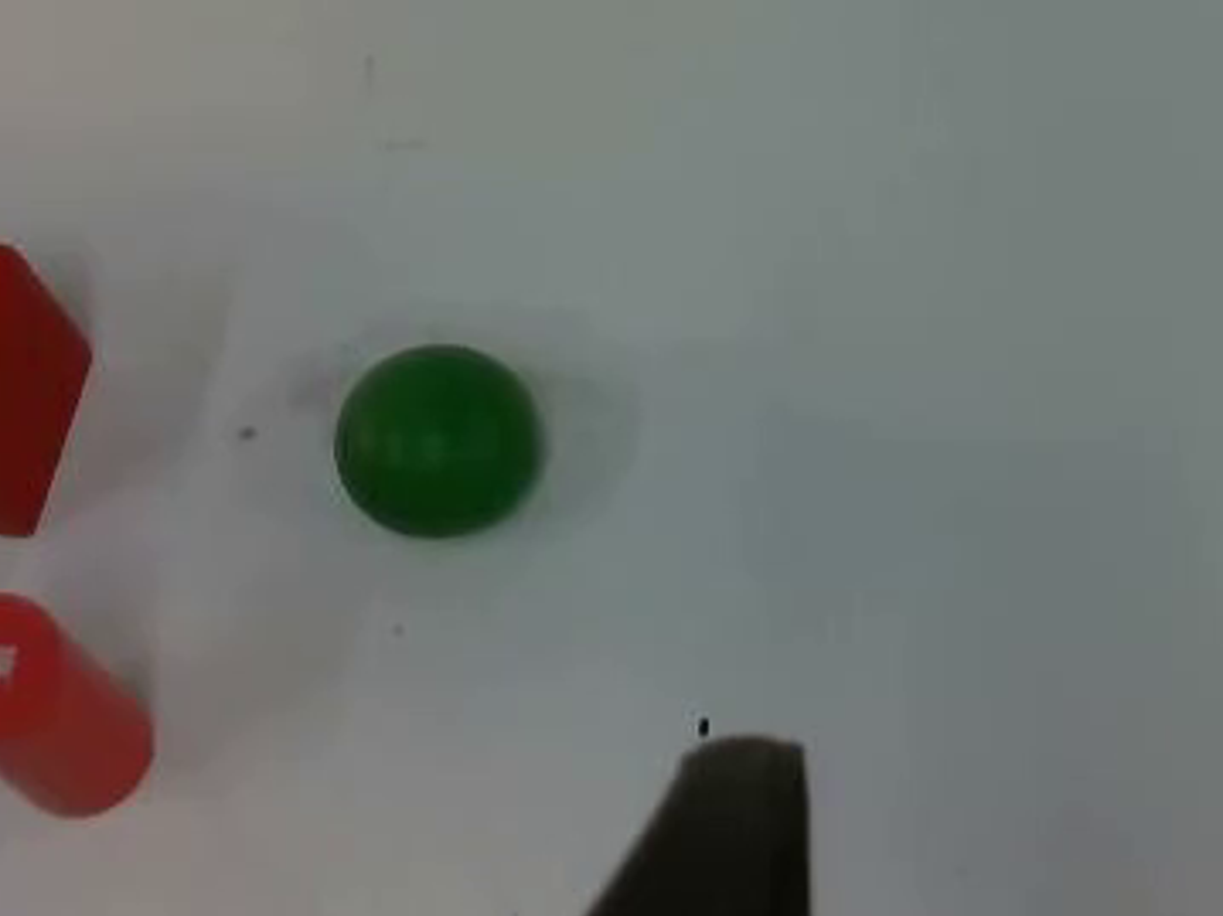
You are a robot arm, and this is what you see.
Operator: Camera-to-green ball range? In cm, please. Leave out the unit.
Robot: 44.7
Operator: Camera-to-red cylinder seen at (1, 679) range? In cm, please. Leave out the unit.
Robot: 39.5
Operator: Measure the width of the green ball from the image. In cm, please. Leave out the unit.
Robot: 4.4
